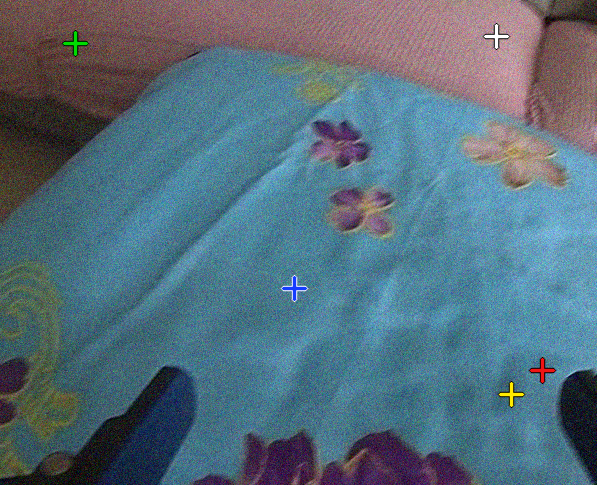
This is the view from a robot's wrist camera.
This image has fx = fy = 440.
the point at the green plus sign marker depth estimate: 58 cm
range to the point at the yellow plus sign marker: 19 cm
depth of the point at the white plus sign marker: 49 cm
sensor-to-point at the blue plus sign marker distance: 22 cm
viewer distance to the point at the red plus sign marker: 19 cm
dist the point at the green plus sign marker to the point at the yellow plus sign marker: 72 cm
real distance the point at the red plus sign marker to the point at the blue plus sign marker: 14 cm
